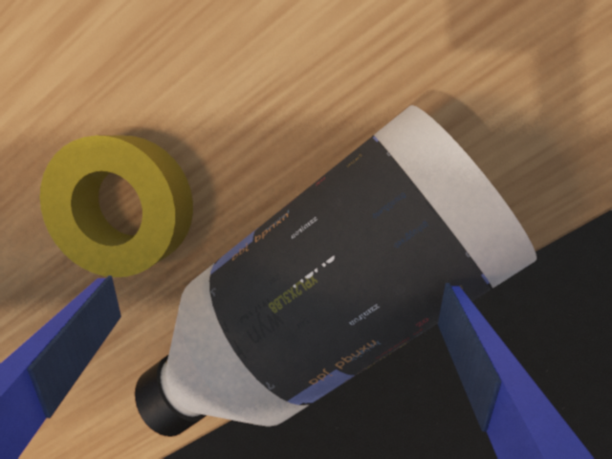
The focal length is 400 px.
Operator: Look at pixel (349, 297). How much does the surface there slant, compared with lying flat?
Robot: about 0°
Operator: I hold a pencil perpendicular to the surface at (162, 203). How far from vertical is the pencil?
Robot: about 0°
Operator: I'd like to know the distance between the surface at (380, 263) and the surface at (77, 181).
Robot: about 13.1 cm
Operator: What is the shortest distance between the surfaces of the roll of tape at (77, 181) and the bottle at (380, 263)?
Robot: about 1.9 cm
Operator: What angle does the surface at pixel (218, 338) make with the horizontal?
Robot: about 26°
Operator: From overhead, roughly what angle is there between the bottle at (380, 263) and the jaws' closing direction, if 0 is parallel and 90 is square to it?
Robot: about 40°
